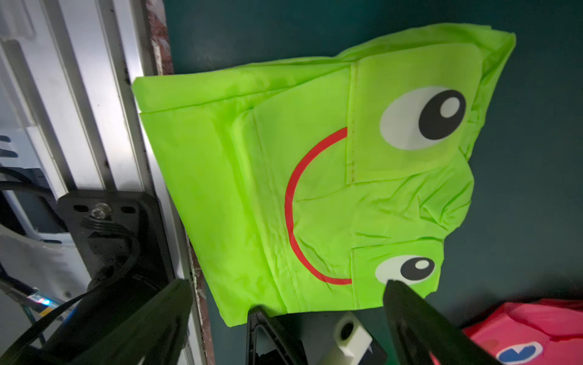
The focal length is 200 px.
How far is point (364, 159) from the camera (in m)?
0.14
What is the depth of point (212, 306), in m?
0.23
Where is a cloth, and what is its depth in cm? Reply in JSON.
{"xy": [312, 155], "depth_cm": 14.1}
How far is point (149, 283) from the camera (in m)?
0.19
